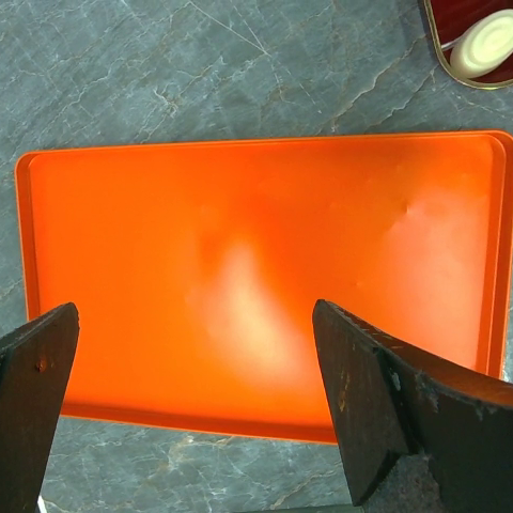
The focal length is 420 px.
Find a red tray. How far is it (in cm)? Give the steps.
Pixel: (195, 253)
Edges: (28, 301), (509, 281)
Size in the image = sqrt((509 - 28)^2 + (301 - 281)^2) = 481 px
Actual size: about 33.0 cm
Depth = focal length * actual size / size in the image = 420 * 33.0 / 481 = 28.8 cm
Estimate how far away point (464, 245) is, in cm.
25.7
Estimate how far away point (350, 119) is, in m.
0.261
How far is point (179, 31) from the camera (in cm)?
27.6
